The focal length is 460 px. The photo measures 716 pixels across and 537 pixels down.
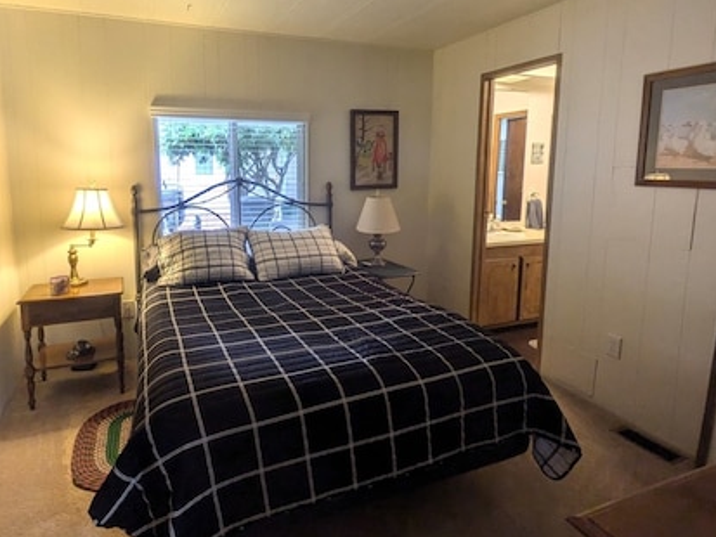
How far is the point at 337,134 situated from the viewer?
12.1ft

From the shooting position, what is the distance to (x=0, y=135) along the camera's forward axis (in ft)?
8.34

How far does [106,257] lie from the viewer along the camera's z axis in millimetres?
3079

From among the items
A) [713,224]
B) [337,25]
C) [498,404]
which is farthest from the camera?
[337,25]

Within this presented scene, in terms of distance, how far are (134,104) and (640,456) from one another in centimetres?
363

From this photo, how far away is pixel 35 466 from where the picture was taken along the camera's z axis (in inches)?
83.9

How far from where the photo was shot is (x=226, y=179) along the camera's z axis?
335 centimetres

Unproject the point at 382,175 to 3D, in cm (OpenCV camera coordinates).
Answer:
(18, -82, 393)

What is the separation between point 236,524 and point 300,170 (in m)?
2.65

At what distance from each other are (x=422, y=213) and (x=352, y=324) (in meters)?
2.26

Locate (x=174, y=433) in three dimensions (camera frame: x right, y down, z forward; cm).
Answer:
(-59, 51, 143)

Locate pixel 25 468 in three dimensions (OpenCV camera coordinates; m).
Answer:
(-1.60, 0.95, 2.11)

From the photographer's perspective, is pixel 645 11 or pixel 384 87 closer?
pixel 645 11

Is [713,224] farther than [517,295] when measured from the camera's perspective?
No

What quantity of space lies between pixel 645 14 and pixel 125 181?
3274 mm

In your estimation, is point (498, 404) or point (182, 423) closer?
point (182, 423)

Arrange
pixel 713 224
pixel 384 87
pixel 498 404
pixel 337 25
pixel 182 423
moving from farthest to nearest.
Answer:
pixel 384 87 → pixel 337 25 → pixel 713 224 → pixel 498 404 → pixel 182 423

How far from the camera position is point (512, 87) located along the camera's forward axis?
14.0 ft

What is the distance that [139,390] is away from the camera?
1759 mm

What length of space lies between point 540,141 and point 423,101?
136 centimetres

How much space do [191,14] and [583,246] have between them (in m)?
2.91

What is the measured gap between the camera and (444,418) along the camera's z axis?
1.85 meters

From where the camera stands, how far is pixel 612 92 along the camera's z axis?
2.67m
